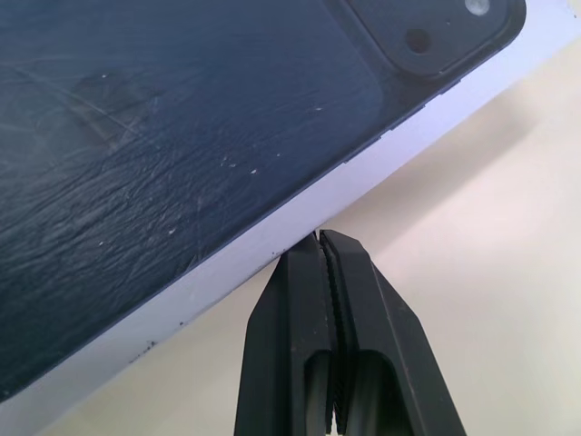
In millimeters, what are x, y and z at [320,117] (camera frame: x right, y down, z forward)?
(9, -26, 92)

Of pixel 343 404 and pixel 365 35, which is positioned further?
pixel 365 35

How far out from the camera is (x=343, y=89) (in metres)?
0.093

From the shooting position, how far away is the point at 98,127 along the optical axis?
8.3cm

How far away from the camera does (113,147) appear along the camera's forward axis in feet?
0.271

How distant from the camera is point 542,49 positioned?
0.096m

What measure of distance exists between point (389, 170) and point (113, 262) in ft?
0.223

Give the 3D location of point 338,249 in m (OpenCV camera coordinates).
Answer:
(0.012, 0.007, 0.079)

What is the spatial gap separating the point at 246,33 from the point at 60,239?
0.067 meters

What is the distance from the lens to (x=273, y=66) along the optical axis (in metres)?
0.091

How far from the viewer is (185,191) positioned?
8.4cm

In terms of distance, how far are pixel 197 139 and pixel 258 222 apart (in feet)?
0.083

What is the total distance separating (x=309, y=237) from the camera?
84 mm

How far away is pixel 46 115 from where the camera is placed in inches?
3.22

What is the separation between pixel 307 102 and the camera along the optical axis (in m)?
0.091

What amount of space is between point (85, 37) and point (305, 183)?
0.206ft

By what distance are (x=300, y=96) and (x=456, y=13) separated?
0.176 feet

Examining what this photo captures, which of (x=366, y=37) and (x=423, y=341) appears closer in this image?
(x=423, y=341)

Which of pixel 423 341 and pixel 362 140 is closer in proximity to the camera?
pixel 423 341

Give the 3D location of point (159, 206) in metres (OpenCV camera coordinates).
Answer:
(-0.029, -0.003, 0.083)
